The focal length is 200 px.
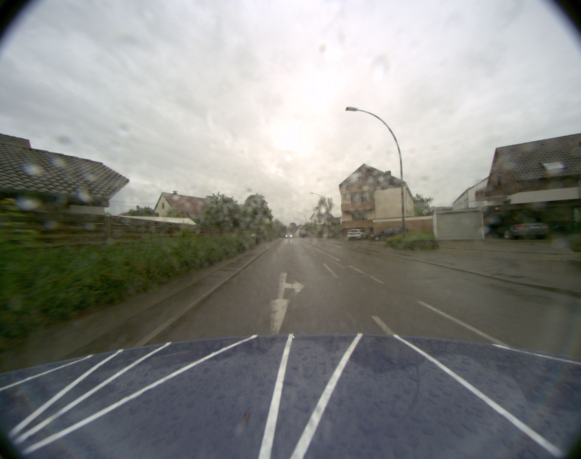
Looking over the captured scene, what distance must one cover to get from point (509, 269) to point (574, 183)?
1703 centimetres

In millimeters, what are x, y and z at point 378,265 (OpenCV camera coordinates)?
(3766, 1468, 8831)

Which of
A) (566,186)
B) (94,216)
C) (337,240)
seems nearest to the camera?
(94,216)

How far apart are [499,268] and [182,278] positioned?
1103 centimetres

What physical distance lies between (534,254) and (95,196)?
1617 cm

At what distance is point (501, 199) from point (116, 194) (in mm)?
29674

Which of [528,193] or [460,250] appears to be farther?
[528,193]

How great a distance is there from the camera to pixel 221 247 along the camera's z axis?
11.2 meters

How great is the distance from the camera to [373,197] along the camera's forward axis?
2975 centimetres

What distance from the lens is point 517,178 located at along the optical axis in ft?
55.1

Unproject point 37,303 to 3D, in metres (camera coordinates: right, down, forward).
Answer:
(-3.61, 1.01, 2.90)

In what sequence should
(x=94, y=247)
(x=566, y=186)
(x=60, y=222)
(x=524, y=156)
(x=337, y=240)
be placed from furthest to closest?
(x=337, y=240) → (x=524, y=156) → (x=566, y=186) → (x=94, y=247) → (x=60, y=222)

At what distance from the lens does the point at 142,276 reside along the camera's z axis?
501 centimetres

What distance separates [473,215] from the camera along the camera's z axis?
15804 mm

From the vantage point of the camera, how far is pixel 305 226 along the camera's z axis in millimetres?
79542

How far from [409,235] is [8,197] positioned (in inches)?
679

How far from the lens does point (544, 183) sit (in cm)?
1621

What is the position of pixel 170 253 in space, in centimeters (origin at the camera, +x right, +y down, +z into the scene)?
(-379, 68, 640)

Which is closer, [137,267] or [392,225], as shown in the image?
[137,267]

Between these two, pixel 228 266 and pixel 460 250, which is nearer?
pixel 228 266

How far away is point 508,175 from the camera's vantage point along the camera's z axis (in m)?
18.4

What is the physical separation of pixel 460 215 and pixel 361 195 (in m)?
16.0

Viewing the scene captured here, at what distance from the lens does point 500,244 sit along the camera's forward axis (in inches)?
487
